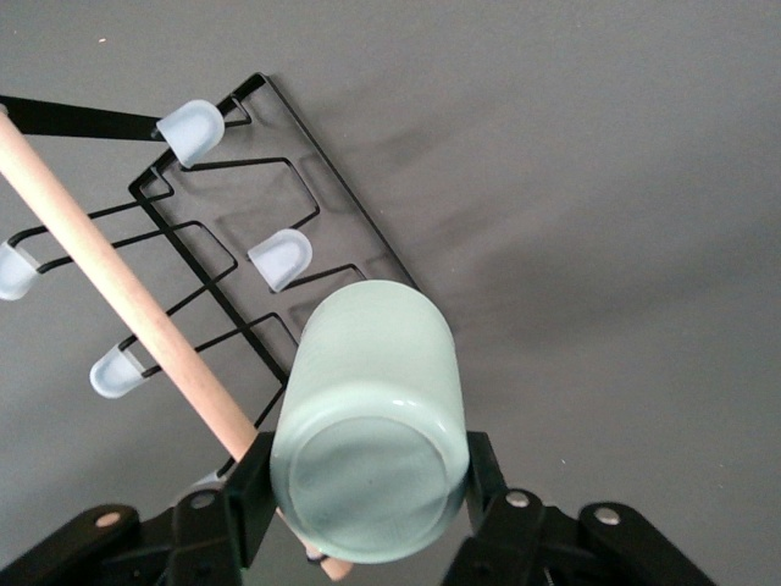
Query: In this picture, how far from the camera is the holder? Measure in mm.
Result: It's roughly 338 mm from the lens.
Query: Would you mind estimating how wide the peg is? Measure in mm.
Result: About 25 mm across.
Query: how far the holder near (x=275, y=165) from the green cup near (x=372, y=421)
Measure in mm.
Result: About 261 mm.
